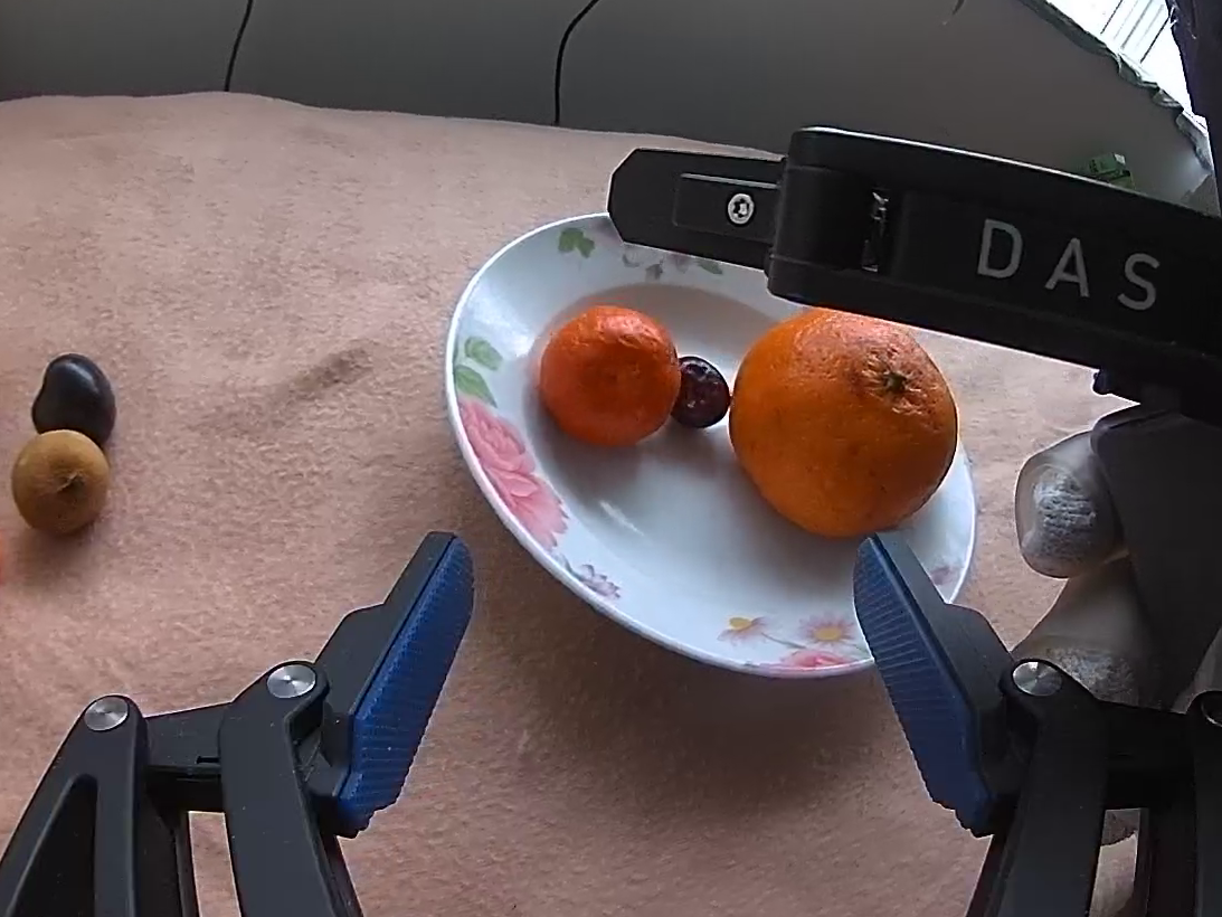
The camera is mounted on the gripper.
In real life, the one that is shorter in length out of the large orange seen at (842,424) and the tangerine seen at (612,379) is the tangerine.
Pushing the tangerine to the pink cloth seen at (636,859) moves it, in depth from the camera, closer
Which way the large orange seen at (842,424) moves to reach the pink cloth seen at (636,859), left or right in the image: left.
The pink cloth seen at (636,859) is the target; the vertical direction the large orange seen at (842,424) needs to travel in the image is down.
Carrying the tangerine to the large orange seen at (842,424) means a horizontal move to the right in the frame.
